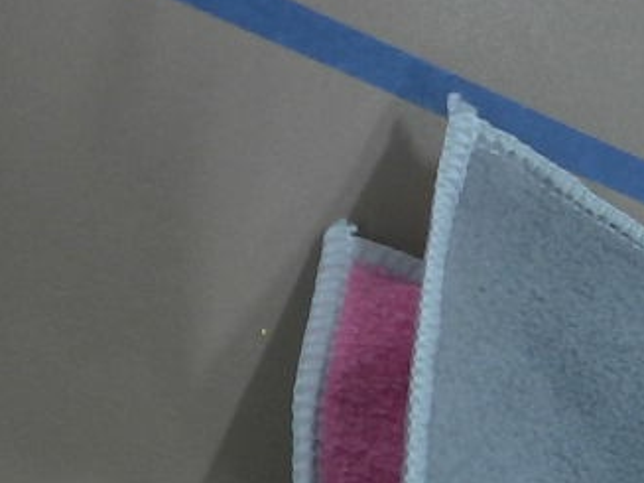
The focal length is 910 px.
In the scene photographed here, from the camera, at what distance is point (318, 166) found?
199 millimetres

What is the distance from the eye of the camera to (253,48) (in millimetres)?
194

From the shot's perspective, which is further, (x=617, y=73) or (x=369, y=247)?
(x=617, y=73)

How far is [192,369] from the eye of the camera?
190mm

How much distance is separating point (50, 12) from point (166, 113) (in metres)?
0.030

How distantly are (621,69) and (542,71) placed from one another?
0.076ft

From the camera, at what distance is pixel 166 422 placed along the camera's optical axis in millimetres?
189

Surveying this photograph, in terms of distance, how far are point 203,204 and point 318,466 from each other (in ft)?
0.193

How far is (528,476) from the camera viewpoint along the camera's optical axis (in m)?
0.206

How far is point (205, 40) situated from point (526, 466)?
0.117m

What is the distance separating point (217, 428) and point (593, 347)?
0.288 feet

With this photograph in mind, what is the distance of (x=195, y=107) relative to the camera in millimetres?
190

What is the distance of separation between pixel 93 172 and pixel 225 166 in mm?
27

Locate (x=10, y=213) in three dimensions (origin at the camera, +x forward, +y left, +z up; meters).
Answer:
(0.177, 0.061, 0.005)

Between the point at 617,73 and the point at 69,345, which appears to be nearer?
the point at 69,345

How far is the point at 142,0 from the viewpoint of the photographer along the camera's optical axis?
0.185 m

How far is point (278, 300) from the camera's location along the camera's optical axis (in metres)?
0.197

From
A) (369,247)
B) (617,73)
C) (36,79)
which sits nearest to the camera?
(36,79)

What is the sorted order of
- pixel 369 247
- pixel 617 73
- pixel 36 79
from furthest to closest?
1. pixel 617 73
2. pixel 369 247
3. pixel 36 79

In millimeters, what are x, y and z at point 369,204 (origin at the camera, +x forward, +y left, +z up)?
(204, -11, 8)

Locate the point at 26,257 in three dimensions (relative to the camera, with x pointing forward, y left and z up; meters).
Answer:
(0.178, 0.058, -0.003)

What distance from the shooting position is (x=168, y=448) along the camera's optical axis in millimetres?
189
